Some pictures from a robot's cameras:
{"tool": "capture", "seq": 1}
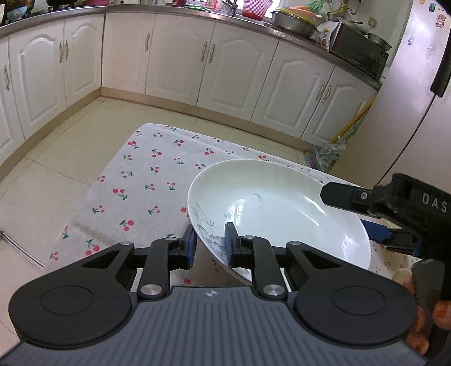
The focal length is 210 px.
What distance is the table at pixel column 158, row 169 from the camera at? About 25.3 centimetres
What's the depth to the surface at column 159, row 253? About 8.5 centimetres
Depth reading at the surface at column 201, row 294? About 6.0 centimetres
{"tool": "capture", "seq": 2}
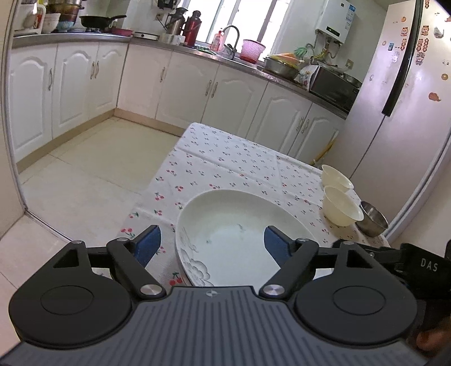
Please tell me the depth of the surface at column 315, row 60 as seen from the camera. About 140.3 centimetres
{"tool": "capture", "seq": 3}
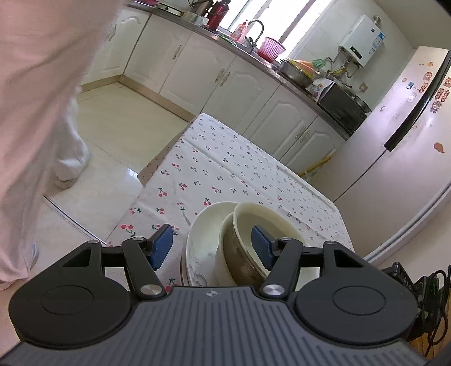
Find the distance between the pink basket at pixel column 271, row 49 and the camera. About 148.1 centimetres
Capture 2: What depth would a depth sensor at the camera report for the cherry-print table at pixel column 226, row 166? About 42.4 centimetres
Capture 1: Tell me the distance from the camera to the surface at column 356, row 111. About 121.4 centimetres
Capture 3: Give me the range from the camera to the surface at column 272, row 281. About 6.5 centimetres
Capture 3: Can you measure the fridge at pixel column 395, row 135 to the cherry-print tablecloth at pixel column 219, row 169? About 91.1 centimetres
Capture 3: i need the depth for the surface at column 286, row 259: About 7.9 centimetres
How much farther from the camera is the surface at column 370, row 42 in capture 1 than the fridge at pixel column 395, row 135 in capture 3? 21.3 centimetres
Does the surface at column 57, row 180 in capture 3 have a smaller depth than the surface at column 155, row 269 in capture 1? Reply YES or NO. NO
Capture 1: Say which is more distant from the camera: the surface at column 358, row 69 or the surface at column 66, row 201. The surface at column 358, row 69
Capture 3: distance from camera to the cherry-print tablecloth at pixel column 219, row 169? About 38.4 centimetres
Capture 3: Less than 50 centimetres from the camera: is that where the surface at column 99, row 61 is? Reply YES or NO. NO
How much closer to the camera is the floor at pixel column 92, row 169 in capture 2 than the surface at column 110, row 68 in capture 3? 20.8 centimetres
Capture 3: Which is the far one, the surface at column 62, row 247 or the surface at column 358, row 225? The surface at column 358, row 225
